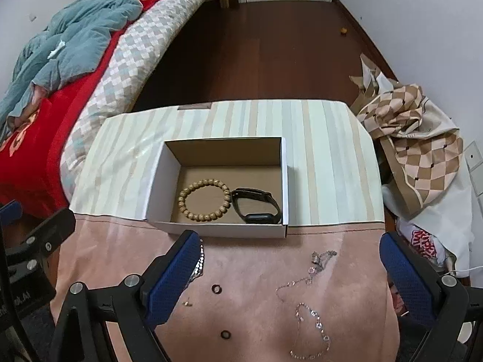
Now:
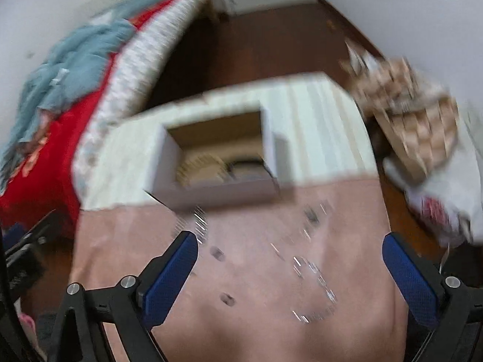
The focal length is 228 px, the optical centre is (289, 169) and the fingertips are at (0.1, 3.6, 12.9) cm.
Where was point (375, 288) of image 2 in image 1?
[368, 335]
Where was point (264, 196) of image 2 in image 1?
[269, 237]
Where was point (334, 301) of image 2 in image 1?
[329, 345]
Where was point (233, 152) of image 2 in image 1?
[241, 182]
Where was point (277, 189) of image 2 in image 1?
[285, 233]
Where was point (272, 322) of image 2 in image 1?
[267, 358]
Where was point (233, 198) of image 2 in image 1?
[236, 235]
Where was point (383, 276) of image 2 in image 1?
[377, 324]
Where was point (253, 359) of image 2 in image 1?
out of view
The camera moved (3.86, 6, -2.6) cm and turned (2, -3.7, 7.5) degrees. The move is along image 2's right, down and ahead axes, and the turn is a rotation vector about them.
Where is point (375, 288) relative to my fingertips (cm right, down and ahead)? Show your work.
Same point in image 1: (368, 335)
Lens distortion: too large to triangulate
Depth ≈ 23.6 cm
Right of the camera ≈ 10.4 cm
Down from the camera ≈ 14.7 cm
Offset = (right, down, depth) - fingertips = (10.4, 14.7, 23.6) - (0.1, 3.6, 12.9) = (10.3, 11.1, 10.7) cm
Between the fingers? no
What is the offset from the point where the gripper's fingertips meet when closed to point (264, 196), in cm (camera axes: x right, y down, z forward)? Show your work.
Same point in image 1: (269, 237)
Lens distortion: small
With the camera's turn undone = (269, 237) rotated by (-2, 3.7, -7.5) degrees = (293, 247)
Shift in y = 247 - 196 = 51 px
Pixels from centre = 247 - 169 = 78 px
Depth = (focal length × move down - pixels from centre × move ahead) / shift = (228 × 6 - 78 × (-2.6)) / 51 = (1368 - (-202.8)) / 51 = 1570.8 / 51 = 30.8 cm
Right of the camera ≈ -3.5 cm
Down from the camera ≈ 3.8 cm
Offset = (right, down, depth) - fingertips = (-3.5, 3.8, 30.8) - (0.1, 3.6, 12.9) = (-3.6, 0.2, 17.9) cm
Between the fingers? no
